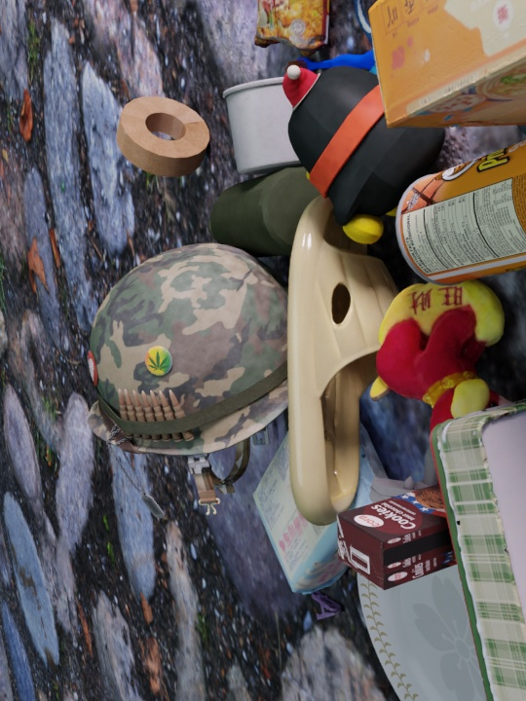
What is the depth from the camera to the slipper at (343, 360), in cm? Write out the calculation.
Opposite edges: (324, 197), (324, 525)
Physical span across the view ≈ 25.1 cm
Apparent span = 525 - 197 = 328 px
Focal length ≈ 890 px
Distance from the camera = focal length × physical span / apparent span = 890 × 25.1 / 328 = 68.1 cm
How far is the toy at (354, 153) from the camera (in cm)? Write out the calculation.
Opposite edges: (288, 67), (423, 176)
Physical span across the view ≈ 12.3 cm
Apparent span = √((423 - 288)² + (176 - 67)²) = 174 px
Distance from the camera = focal length × physical span / apparent span = 890 × 12.3 / 174 = 62.9 cm
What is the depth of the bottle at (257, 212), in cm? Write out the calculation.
Opposite edges: (218, 197), (318, 196)
Physical span across the view ≈ 9.1 cm
Apparent span = √((318 - 218)² + (197 - 196)²) = 100 px
Distance from the camera = focal length × physical span / apparent span = 890 × 9.1 / 100 = 81.0 cm
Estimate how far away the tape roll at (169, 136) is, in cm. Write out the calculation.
Opposite edges: (116, 137), (210, 137)
Physical span across the view ≈ 10.0 cm
Apparent span = 210 - 116 = 94 px
Distance from the camera = focal length × physical span / apparent span = 890 × 10.0 / 94 = 94.7 cm
